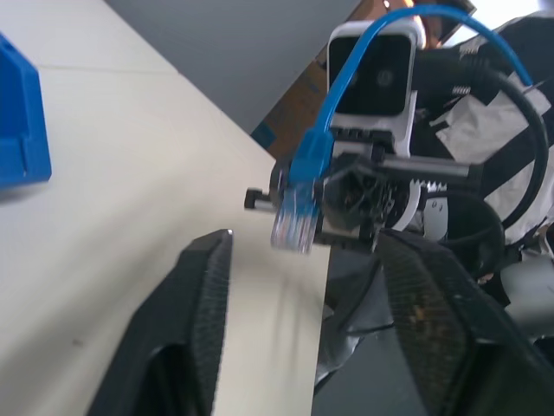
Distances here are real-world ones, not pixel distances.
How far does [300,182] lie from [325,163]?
1.1 cm

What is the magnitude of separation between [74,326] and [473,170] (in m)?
0.223

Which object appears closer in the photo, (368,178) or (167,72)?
(368,178)

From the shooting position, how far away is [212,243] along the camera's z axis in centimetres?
8.5

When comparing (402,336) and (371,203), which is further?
(371,203)

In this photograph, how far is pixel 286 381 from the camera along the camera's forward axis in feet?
0.889

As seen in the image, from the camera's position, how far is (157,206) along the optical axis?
31.3 centimetres

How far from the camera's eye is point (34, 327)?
17.7cm

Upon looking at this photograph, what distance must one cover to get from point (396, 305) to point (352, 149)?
10.2 centimetres

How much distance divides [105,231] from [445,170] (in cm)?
22.9

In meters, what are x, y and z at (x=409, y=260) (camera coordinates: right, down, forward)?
(0.031, 0.012, 0.081)

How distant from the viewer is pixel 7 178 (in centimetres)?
18.9

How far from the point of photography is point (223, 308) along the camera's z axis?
8.2cm

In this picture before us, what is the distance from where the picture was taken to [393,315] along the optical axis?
0.293 ft

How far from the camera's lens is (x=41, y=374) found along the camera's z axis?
165mm

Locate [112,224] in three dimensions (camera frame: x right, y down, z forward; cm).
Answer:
(-12.7, 1.1, 26.1)

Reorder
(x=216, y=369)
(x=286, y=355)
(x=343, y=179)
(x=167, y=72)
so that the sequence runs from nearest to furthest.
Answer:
1. (x=216, y=369)
2. (x=343, y=179)
3. (x=286, y=355)
4. (x=167, y=72)

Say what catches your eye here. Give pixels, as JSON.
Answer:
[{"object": "clear plug", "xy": [294, 227]}]
